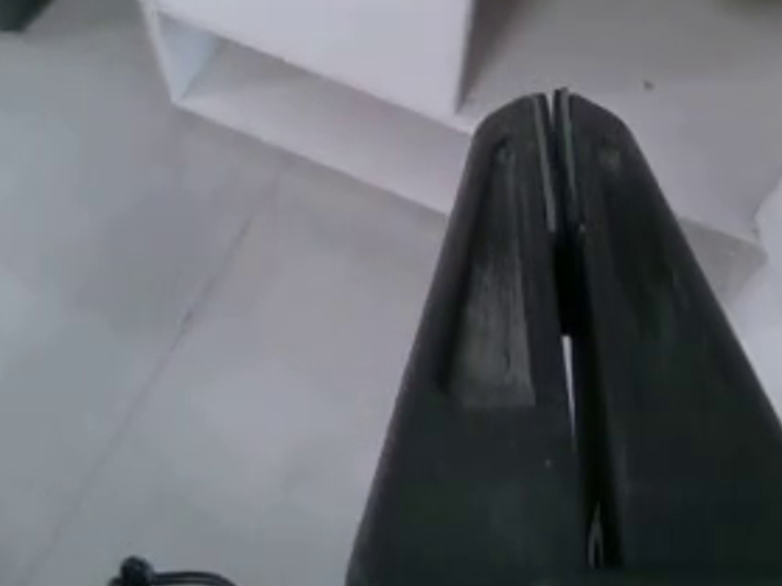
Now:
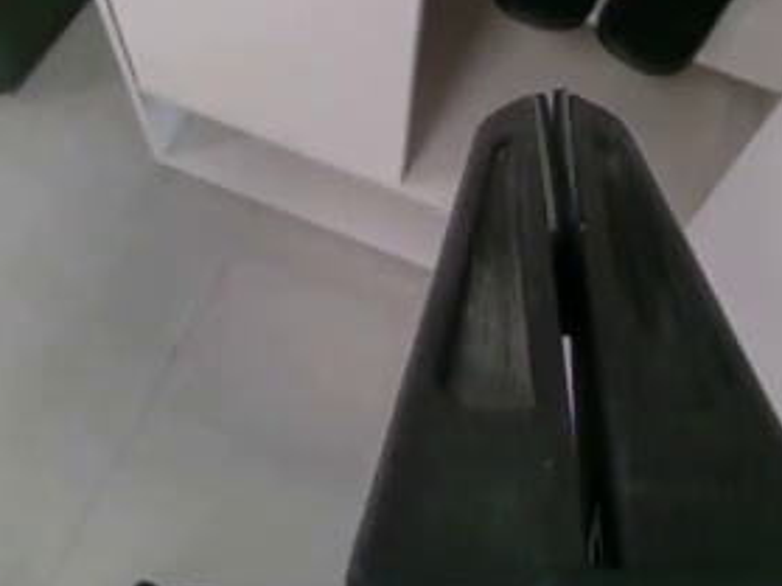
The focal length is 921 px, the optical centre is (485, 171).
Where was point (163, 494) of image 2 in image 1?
[172, 477]
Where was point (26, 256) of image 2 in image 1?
[28, 206]
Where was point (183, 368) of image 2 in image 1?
[199, 334]
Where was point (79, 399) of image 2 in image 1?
[80, 366]
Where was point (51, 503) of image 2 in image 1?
[43, 483]
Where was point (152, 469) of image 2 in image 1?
[160, 448]
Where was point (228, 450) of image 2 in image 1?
[247, 428]
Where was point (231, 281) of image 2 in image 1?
[255, 239]
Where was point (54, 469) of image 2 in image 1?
[48, 445]
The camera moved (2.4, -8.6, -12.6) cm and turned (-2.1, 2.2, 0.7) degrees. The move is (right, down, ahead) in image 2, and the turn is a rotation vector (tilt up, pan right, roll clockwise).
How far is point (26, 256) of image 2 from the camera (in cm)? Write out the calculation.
In image 1: (28, 206)
Lens distortion: small
Without the rotation = (28, 206) rotated by (2.1, -2.2, -0.7) degrees = (-16, 178)
Disparity in y = 178 - 256 = -78 px
Pixels from centre = 178 - 171 = 7 px
Depth = (focal length · move down - pixels from centre · move ahead) / disparity = (921 · (-8.6) - 7 · (-12.6)) / (-78) = (-7920.6 - (-88.2)) / (-78) = -7832.4 / (-78) = 100.4 cm
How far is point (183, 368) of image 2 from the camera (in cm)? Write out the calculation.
In image 1: (199, 334)
Lens distortion: small
Without the rotation = (199, 334) rotated by (2.1, -2.2, -0.7) degrees = (163, 305)
Disparity in y = 305 - 368 = -63 px
Pixels from centre = 305 - 171 = 134 px
Depth = (focal length · move down - pixels from centre · move ahead) / disparity = (921 · (-8.6) - 134 · (-12.6)) / (-63) = (-7920.6 - (-1688.4)) / (-63) = -6232.2 / (-63) = 98.9 cm
